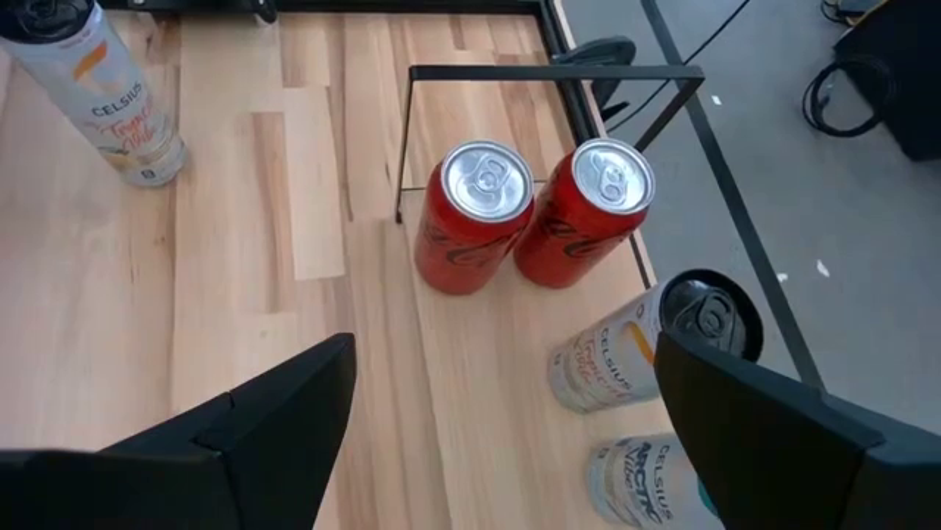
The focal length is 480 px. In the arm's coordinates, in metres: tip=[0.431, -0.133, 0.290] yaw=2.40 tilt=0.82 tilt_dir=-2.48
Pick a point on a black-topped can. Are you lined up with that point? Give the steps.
Black-topped can: at (697, 306)
Going straight down, the gripper lands at: (413, 450)
Offset right in the image ≈ 0.120 m
Offset up in the image ≈ 0.052 m
Image right, in the arm's axes = (cos(yaw), sin(yaw)) = (cos(2.40), sin(2.40)) = (-0.737, 0.675)
Image up, in the arm's axes = (-sin(yaw), cos(yaw)) = (-0.675, -0.737)
Move = offset right * image right + offset up * image up = 0.120 * (-0.737, 0.675) + 0.052 * (-0.675, -0.737) = (-0.124, 0.043) m
New position = tip + move = (0.431, -0.133) + (-0.124, 0.043) = (0.307, -0.090) m
Distance to move = sqrt((-0.124)^2 + 0.043^2) = 0.131 m
Lined up (within 0.02 m)? 0.131 >= 0.02, so no
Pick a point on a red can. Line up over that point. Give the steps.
Red can: at (596, 196)
Going straight down, the gripper lands at: (413, 450)
Offset right in the image ≈ 0.089 m
Offset up in the image ≈ 0.131 m
Image right, in the arm's axes = (cos(yaw), sin(yaw)) = (cos(2.40), sin(2.40)) = (-0.737, 0.675)
Image up, in the arm's axes = (-sin(yaw), cos(yaw)) = (-0.675, -0.737)
Move = offset right * image right + offset up * image up = 0.089 * (-0.737, 0.675) + 0.131 * (-0.675, -0.737) = (-0.154, -0.036) m
New position = tip + move = (0.431, -0.133) + (-0.154, -0.036) = (0.277, -0.169) m
Distance to move = sqrt((-0.154)^2 + (-0.036)^2) = 0.158 m
Lined up already (within 0.02 m)? 0.158 >= 0.02, so no
